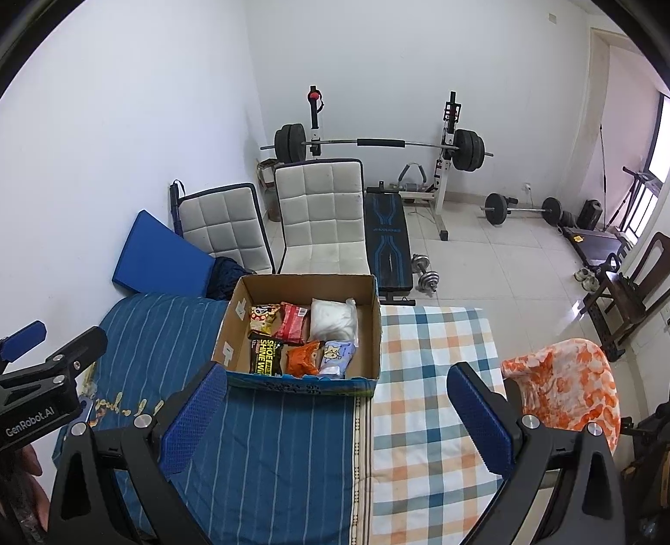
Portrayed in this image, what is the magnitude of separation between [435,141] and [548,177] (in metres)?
1.31

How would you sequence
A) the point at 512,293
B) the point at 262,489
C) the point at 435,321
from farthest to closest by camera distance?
the point at 512,293 → the point at 435,321 → the point at 262,489

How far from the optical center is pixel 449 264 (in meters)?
1.76

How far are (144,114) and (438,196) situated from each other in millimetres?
2071

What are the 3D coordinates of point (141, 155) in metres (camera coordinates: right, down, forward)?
(-0.749, -0.470, 0.764)

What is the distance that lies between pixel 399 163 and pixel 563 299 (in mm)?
1728

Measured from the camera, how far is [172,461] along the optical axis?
0.06 metres

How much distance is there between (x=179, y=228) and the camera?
102.8 centimetres

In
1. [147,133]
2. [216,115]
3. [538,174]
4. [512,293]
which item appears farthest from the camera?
[538,174]

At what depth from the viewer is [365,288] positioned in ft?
2.09

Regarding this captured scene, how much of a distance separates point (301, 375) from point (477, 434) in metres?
0.50

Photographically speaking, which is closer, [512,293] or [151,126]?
[151,126]

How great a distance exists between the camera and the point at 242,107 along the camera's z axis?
5.044 feet

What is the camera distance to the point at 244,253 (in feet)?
3.90

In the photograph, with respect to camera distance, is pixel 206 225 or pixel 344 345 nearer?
pixel 344 345

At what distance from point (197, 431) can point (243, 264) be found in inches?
47.75

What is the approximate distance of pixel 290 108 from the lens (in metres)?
1.83

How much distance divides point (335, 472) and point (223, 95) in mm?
1832

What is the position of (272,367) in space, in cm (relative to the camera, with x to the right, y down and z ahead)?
(-14.0, 21.1, 56.1)

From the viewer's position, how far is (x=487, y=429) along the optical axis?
0.07 metres

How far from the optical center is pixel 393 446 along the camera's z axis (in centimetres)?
43.9

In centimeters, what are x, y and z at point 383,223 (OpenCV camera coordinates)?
(33.9, -34.5, 181.9)

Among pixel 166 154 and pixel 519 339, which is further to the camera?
pixel 519 339
